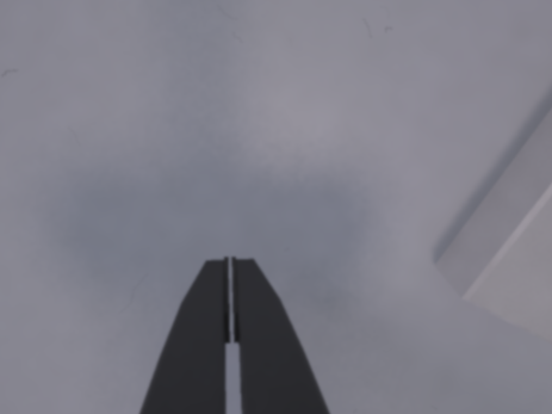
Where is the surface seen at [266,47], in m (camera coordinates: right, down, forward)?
(-0.003, -0.047, 0.133)

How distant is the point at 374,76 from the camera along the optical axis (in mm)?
138

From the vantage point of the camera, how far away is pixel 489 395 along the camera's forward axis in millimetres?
184

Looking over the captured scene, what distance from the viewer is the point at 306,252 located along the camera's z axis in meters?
0.157

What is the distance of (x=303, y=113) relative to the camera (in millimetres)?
141

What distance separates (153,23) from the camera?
0.129 meters

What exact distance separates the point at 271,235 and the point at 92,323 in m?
0.073

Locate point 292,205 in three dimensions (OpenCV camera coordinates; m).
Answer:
(0.005, 0.000, 0.151)

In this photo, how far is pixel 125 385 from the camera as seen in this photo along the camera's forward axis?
173 millimetres

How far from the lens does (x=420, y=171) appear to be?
15.0 centimetres

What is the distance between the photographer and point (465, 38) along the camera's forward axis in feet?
0.447

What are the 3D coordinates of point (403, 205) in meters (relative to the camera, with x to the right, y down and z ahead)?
(0.042, 0.000, 0.154)

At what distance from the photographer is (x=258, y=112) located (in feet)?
0.458
